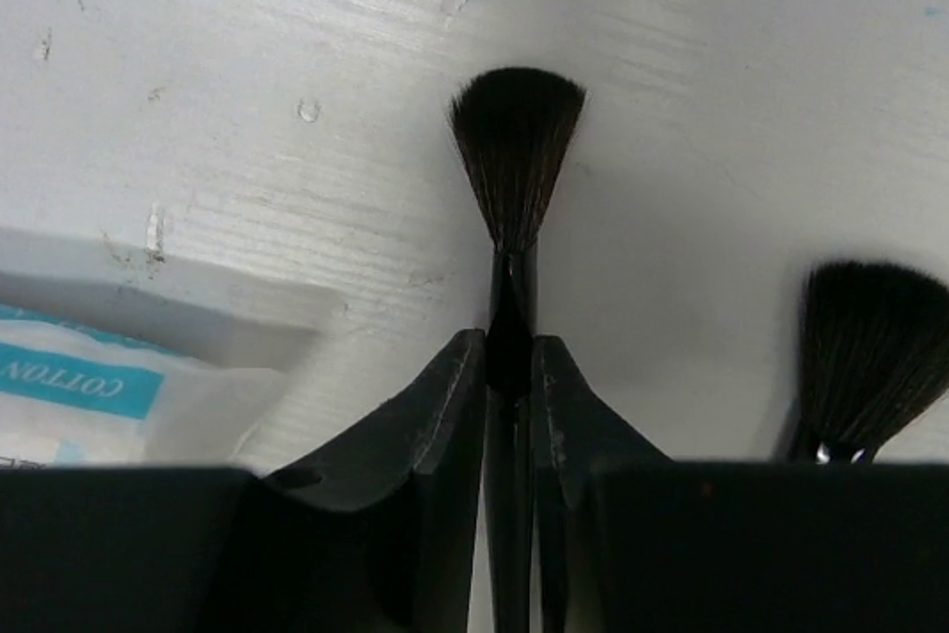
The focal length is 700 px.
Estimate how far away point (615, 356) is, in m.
0.154
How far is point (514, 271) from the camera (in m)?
0.140
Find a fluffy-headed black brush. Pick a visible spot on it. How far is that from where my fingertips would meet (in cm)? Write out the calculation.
Where the fingertips would meet: at (511, 347), depth ≈ 14.9 cm
Fluffy-headed black brush: at (889, 336), depth ≈ 14.2 cm
Forward = object depth − fingertip depth = 14.2 − 14.9 = -0.7 cm
Right of the fingertips ≈ 7.8 cm
Down from the fingertips ≈ -0.3 cm
Distance = √(forward² + right² + down²) = √((-0.7)² + 7.8² + (-0.3)²) = 7.8 cm
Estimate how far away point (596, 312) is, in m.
0.150
